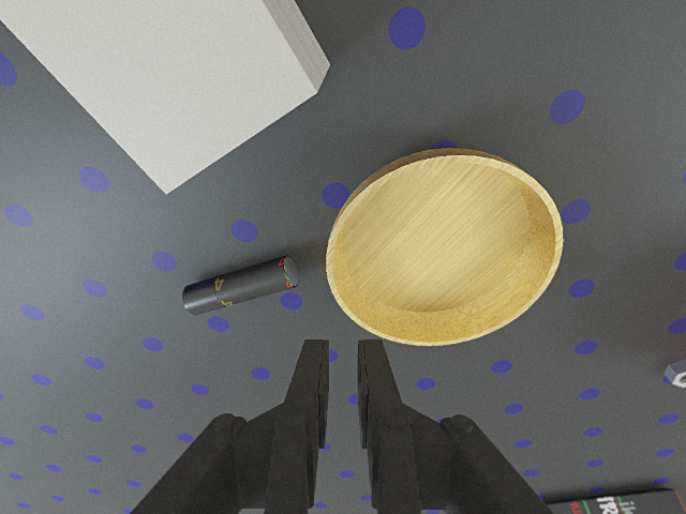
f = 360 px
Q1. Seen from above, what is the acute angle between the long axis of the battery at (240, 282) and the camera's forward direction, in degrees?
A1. 67 deg

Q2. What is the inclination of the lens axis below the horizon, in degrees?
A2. 55 deg

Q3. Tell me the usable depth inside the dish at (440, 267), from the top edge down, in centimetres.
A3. 1.6 centimeters

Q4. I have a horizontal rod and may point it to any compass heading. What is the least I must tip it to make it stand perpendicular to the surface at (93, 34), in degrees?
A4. 90 deg

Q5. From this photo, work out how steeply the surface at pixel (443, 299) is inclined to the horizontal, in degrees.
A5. 0 deg

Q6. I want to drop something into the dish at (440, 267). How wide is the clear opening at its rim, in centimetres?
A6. 8.2 centimeters

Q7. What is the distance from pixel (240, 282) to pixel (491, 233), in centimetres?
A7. 10.5 centimeters

